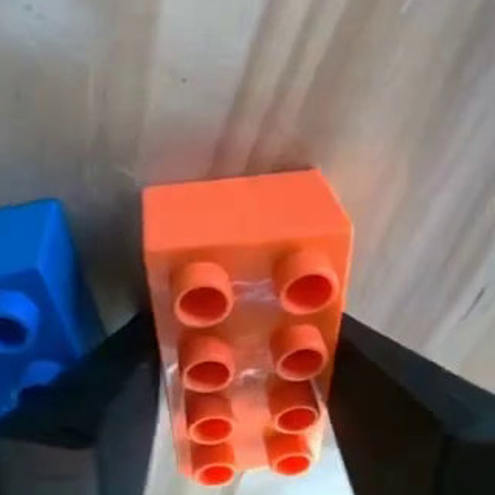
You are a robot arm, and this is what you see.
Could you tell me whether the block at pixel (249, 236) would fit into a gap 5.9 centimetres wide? Yes.
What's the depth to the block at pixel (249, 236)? Approx. 3.0 inches.
